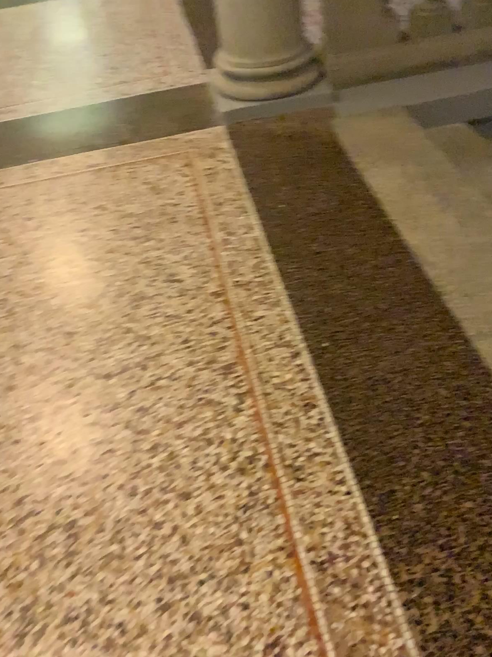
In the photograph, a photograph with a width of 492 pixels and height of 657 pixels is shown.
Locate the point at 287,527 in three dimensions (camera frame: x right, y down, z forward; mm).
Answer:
(95, 460, 1532)

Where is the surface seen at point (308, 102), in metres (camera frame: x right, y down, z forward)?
(0.30, -1.09, 3.18)

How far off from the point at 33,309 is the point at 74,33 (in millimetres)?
3090

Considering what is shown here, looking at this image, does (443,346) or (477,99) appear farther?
(477,99)

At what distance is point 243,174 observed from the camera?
9.09 ft

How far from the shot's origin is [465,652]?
127 centimetres

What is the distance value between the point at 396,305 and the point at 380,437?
0.51m

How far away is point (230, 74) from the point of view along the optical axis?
3.08m

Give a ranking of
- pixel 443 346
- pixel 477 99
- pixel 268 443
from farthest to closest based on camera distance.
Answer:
pixel 477 99 → pixel 443 346 → pixel 268 443

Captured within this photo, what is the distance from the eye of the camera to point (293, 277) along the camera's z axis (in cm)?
221

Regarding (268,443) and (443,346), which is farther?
(443,346)

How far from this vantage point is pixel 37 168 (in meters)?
3.08

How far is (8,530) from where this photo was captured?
1.62m

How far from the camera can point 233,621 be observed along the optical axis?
4.54ft

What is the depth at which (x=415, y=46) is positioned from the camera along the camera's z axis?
10.6 feet

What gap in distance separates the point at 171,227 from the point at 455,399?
130 centimetres

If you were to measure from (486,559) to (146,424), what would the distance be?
917 millimetres

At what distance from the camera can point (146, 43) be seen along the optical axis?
4268 mm

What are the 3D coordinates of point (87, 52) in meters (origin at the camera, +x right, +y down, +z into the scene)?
(-1.02, -1.77, 4.26)

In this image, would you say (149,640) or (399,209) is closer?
(149,640)

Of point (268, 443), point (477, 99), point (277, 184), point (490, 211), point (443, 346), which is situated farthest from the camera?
point (477, 99)

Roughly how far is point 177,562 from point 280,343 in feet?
2.39

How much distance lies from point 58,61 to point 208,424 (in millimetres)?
3263
